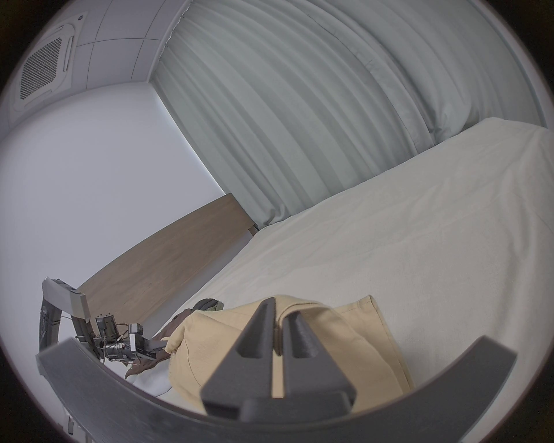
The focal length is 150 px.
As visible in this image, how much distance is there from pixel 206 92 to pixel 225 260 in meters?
1.446

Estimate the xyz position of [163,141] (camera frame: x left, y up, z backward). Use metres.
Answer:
(1.100, 0.780, -1.125)

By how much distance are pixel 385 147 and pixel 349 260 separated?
79.5 centimetres

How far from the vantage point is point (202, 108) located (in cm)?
108.1

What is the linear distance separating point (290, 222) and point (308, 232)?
38.7 centimetres

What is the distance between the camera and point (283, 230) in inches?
37.67

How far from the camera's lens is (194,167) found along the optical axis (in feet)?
4.240

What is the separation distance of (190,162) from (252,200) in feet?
2.408

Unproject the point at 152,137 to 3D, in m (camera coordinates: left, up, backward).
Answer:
(1.189, 0.807, -1.049)

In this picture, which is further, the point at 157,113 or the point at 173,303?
the point at 157,113

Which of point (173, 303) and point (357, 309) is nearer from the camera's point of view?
point (357, 309)

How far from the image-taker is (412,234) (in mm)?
254

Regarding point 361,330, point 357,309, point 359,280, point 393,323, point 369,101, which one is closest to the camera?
point 393,323

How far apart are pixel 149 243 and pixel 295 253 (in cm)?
94.2

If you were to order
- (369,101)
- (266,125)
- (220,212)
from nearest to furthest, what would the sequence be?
1. (369,101)
2. (266,125)
3. (220,212)

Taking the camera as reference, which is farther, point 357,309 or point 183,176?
point 183,176

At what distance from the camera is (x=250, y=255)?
34.99 inches

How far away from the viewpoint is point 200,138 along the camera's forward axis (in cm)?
120.0

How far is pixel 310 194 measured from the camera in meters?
1.066

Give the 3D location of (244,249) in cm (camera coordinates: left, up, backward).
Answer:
(24.3, -20.9, -111.0)

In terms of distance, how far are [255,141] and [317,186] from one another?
58.6 centimetres

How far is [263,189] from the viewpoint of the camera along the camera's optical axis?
1.243 metres

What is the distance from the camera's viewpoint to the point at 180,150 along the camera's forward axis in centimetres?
123.6
